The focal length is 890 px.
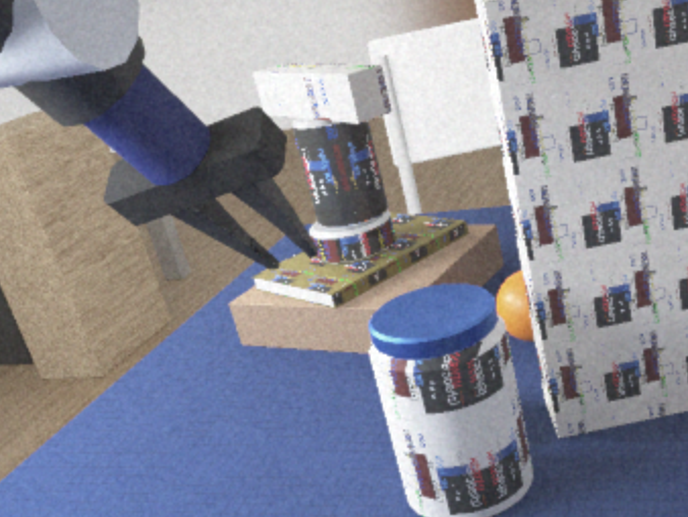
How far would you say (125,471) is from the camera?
0.76m

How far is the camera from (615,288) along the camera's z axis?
59.5cm

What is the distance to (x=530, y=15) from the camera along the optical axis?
537 mm

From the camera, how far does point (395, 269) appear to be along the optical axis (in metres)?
0.89

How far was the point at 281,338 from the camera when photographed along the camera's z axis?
2.976 ft

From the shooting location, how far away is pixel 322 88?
32.95 inches

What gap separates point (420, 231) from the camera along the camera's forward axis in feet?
3.12

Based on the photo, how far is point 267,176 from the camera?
0.62 meters
